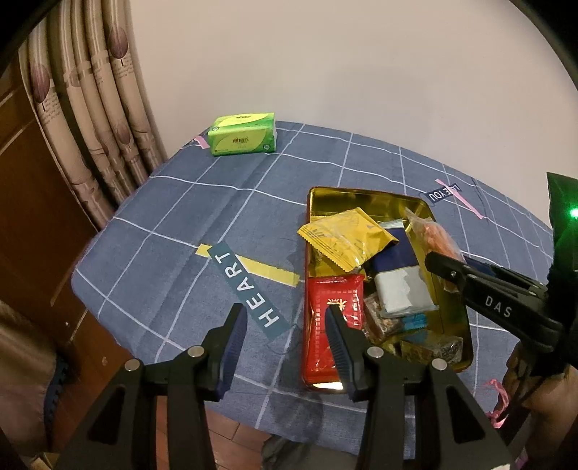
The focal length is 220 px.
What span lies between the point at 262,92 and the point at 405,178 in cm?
41.7

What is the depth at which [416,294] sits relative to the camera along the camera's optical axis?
7.51 inches

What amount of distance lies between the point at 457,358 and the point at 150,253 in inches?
15.32

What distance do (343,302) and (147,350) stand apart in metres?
0.220

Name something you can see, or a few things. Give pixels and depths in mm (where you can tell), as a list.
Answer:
- navy-and-white packet [397,278]: 207 mm
- curtain [101,108]

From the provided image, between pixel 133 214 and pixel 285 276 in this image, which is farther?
pixel 133 214

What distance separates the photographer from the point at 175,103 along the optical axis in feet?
1.853

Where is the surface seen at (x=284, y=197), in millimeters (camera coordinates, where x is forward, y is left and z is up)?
(336, 0, 81)

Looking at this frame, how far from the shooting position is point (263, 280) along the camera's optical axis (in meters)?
0.254

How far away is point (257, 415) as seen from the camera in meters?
0.166

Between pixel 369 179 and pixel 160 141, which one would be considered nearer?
pixel 369 179

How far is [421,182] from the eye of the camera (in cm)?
37.3

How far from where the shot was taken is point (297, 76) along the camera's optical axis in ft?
1.365

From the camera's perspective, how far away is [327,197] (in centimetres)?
28.6

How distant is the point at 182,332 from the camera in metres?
0.213

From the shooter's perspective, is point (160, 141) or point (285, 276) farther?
point (160, 141)

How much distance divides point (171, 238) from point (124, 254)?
0.276ft

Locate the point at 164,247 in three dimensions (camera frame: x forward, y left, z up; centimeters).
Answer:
(28.3, 17.0, 0.4)
